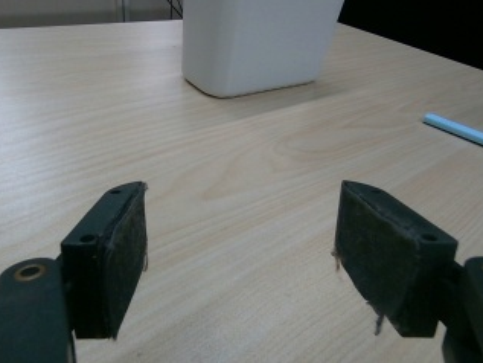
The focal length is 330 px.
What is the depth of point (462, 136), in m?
0.291
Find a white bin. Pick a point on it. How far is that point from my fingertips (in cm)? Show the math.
Where the fingertips would meet: pixel (244, 201), depth ~ 11.4 cm
White bin: pixel (255, 38), depth ~ 26.7 cm
Forward = object depth - fingertip depth = 26.7 - 11.4 = 15.3 cm
Right of the fingertips ~ 2.2 cm
Down from the fingertips ~ -12.2 cm
Total distance = sqrt(forward**2 + right**2 + down**2) = sqrt(15.3**2 + 2.2**2 + (-12.2)**2) = 19.7 cm
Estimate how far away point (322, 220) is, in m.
0.186
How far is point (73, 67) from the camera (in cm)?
31.0
